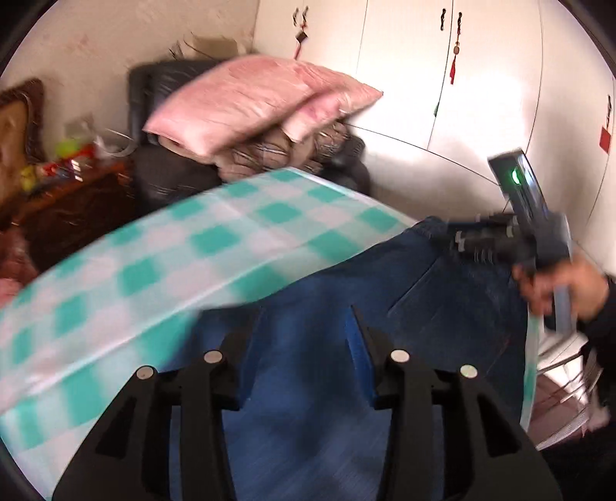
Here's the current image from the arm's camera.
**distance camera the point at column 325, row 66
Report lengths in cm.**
The point at column 325, row 66 sits about 93 centimeters away.

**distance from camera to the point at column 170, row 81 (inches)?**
It's 27 inches away.

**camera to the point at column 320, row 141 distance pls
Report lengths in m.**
Close to 0.81 meters.

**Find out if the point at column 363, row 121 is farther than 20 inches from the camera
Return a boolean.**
true

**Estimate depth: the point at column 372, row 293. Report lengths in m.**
About 0.22 meters from the camera.

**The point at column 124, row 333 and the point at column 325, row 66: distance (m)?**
My estimate is 1.30 meters.

